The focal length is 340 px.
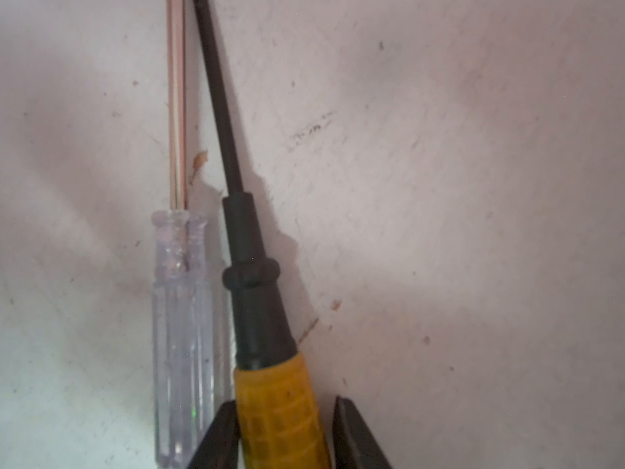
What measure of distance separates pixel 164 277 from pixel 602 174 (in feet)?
0.399

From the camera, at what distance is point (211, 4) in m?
0.096

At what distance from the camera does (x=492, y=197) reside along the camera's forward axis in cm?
9.4

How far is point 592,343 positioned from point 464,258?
0.037 meters

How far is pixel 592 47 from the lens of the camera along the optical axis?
0.091 meters

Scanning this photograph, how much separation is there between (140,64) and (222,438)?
0.331 feet

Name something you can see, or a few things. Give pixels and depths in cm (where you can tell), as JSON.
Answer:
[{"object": "clear handle", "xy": [180, 344]}, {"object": "yellow handle", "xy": [276, 428], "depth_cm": 8.0}]

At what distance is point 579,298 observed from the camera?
0.308 feet

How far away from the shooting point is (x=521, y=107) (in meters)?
0.093

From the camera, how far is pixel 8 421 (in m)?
0.106

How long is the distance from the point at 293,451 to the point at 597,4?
0.417 ft

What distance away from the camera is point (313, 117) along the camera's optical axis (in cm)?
9.5

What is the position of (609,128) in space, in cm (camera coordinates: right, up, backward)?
(7.4, 2.5, -9.2)

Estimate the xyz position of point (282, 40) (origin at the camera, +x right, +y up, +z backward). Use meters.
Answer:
(-0.009, 0.052, -0.095)

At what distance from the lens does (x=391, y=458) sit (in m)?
0.099
